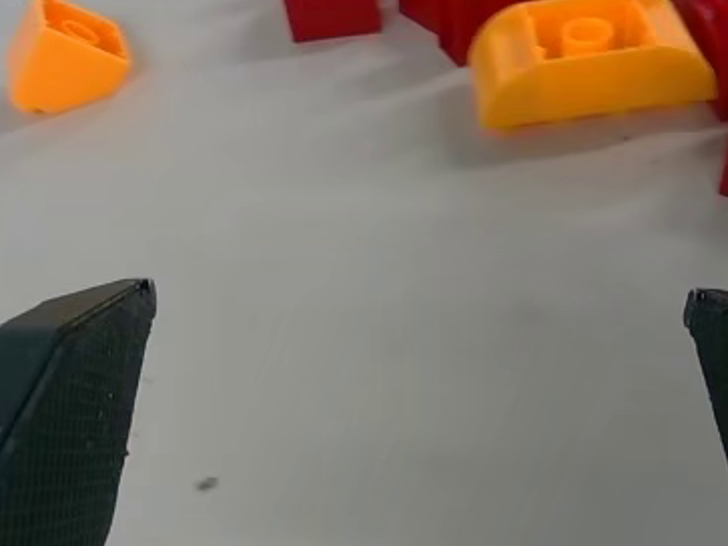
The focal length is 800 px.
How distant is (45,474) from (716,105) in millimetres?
190

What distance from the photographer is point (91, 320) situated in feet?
0.27

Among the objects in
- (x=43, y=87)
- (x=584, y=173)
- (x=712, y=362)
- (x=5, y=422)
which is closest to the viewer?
(x=5, y=422)

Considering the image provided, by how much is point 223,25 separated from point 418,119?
0.10 meters

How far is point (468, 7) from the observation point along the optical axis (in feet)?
0.75

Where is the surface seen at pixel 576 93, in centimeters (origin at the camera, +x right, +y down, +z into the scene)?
(5.5, -4.6, 20.2)

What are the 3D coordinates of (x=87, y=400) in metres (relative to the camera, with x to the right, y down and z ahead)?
(-0.028, 0.013, 0.079)

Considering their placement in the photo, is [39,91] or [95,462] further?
[39,91]

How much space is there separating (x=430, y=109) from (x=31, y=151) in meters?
0.13

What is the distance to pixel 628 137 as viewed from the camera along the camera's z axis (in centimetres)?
20.4

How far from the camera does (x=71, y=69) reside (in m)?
0.25

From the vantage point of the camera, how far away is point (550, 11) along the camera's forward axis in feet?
0.70

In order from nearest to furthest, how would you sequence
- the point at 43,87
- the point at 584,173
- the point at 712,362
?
the point at 712,362, the point at 584,173, the point at 43,87

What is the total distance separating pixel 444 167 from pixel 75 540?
153mm

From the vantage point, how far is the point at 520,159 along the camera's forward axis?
206 mm

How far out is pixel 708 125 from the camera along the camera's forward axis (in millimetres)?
202

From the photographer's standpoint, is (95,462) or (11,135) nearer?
(95,462)

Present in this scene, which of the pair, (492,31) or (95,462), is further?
(492,31)

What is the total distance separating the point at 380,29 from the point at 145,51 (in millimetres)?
85

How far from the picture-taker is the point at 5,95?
0.909 feet

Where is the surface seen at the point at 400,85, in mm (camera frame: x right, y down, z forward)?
(11, -57, 240)

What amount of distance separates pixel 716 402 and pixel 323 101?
17.1cm

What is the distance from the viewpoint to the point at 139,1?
1.010ft
